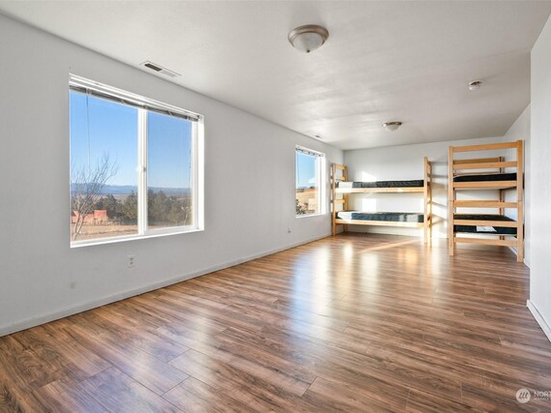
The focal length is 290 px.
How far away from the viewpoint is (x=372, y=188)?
6.27m

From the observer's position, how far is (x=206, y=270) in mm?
3472

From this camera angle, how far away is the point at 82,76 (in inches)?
91.5

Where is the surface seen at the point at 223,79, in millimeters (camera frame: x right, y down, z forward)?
(-532, -1295, 2961)

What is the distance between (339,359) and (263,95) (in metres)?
2.86

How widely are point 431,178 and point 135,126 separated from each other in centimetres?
591

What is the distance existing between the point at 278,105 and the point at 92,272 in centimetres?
280

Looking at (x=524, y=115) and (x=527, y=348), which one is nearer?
(x=527, y=348)

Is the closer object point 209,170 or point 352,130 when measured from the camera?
point 209,170

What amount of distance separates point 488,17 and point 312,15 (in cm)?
117

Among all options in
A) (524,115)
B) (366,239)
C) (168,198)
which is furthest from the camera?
(366,239)

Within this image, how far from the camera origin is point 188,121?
3372 mm

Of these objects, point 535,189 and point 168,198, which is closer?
point 535,189

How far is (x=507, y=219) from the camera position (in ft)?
13.5

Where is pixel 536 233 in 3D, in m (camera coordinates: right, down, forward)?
(1.96, 0.20, 2.16)

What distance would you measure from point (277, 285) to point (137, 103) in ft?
7.41

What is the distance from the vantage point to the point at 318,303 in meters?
2.48

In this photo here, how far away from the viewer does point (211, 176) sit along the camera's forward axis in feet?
11.6

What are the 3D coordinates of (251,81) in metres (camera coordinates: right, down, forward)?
(-0.25, -1.30, 3.02)

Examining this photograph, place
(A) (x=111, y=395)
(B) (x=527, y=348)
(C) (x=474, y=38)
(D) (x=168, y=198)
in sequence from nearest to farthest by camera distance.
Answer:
(A) (x=111, y=395), (B) (x=527, y=348), (C) (x=474, y=38), (D) (x=168, y=198)

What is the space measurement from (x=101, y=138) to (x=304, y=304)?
228 centimetres

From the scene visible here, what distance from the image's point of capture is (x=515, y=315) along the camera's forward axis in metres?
2.17

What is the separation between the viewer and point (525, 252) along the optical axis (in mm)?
3850
